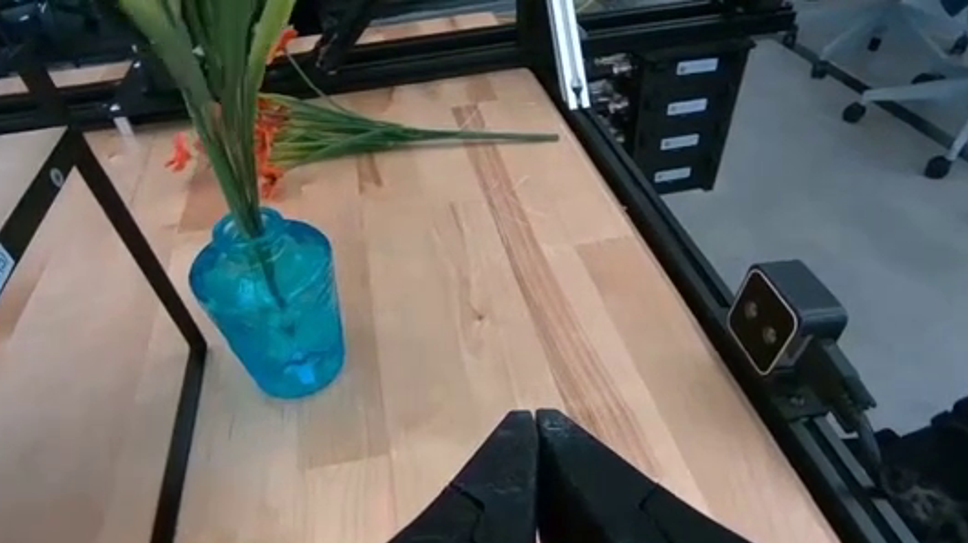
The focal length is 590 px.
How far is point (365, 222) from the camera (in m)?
0.452
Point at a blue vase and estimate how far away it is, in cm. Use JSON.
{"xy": [262, 276], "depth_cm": 28.2}
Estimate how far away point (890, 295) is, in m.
1.543
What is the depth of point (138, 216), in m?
0.477
